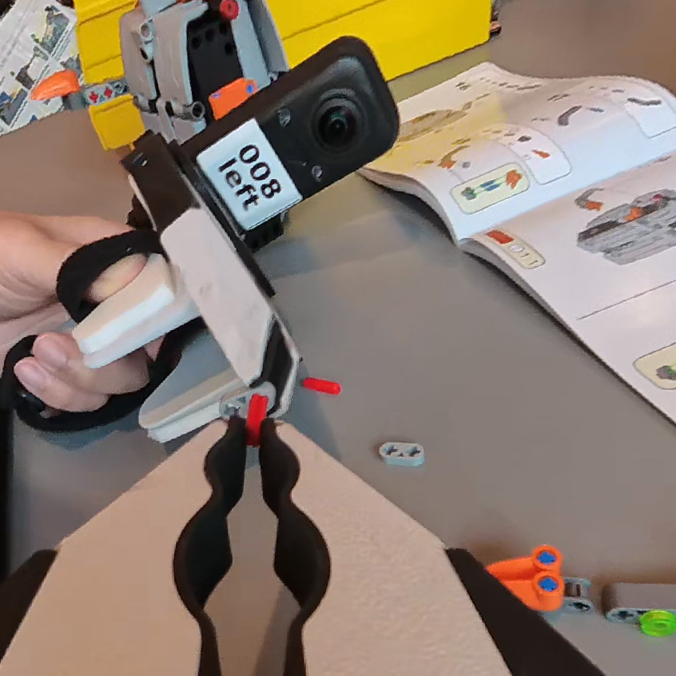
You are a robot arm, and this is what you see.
Query: How far is the point at column 495, row 529 from me, looking through this camera? Reply in plain English.
Result: I'd estimate 20.0 centimetres.
Query: Work out how far the point at column 483, row 327 is from the camera's viewpoint. Reply in plain English.
Result: 28.0 centimetres, roughly.
Query: Order the point at column 43, row 398 and the point at column 97, row 101 by distance to the camera: which is closest? Reply in plain English.
Result: The closer one is the point at column 43, row 398.
Query: What's the distance from my viewpoint to the point at column 86, row 489? Reply in plain English.
Result: It's about 24.6 centimetres away.
Query: Tell me the distance from the viewpoint to the point at column 560, row 269. Reply in plain English.
Result: Estimated at 28.6 centimetres.
Query: Quick check: how far is the point at column 43, row 398 from the point at column 483, row 327? Reply in plain English.
Result: approx 18.1 centimetres
